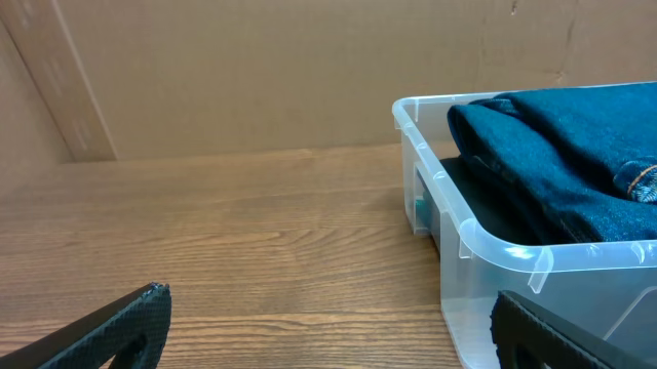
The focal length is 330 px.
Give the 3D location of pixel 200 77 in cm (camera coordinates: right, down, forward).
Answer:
(-22.1, -18.5, 56.5)

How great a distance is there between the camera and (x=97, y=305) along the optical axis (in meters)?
0.32

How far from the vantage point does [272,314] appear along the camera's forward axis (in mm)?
304

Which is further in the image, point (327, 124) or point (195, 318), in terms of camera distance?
point (327, 124)

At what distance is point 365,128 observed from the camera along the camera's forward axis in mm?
613

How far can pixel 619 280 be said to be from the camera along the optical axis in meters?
0.16

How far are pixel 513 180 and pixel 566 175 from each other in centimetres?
3.6

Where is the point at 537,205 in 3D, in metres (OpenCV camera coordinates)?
(0.147, 0.014, 0.235)

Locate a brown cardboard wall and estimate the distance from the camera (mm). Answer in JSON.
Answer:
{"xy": [257, 71], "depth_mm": 561}

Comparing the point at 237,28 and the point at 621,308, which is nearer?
the point at 621,308

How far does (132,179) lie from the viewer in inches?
22.26

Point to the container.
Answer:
(451,221)

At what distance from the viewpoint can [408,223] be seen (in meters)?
0.41

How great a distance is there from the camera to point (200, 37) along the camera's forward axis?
0.53m

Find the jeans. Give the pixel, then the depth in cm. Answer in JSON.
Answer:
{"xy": [575, 154], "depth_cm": 23.6}

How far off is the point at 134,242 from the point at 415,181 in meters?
0.35

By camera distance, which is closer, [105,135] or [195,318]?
[195,318]

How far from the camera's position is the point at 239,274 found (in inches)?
13.83

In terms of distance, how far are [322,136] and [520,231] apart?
413 mm

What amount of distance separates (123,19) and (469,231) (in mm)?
598
